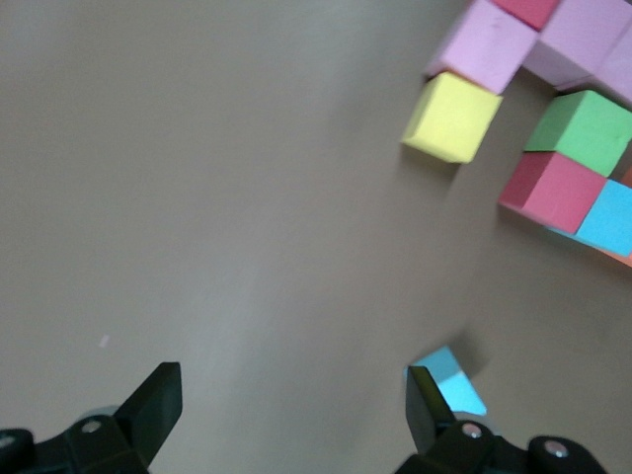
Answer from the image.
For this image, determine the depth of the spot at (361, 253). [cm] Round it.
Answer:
44 centimetres.
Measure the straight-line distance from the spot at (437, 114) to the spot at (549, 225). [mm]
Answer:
173 millimetres.
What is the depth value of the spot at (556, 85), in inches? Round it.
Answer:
16 inches.
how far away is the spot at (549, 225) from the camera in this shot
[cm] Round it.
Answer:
40 centimetres.
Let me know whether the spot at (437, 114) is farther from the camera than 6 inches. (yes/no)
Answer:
Yes.
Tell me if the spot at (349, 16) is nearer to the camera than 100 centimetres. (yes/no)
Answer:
Yes.
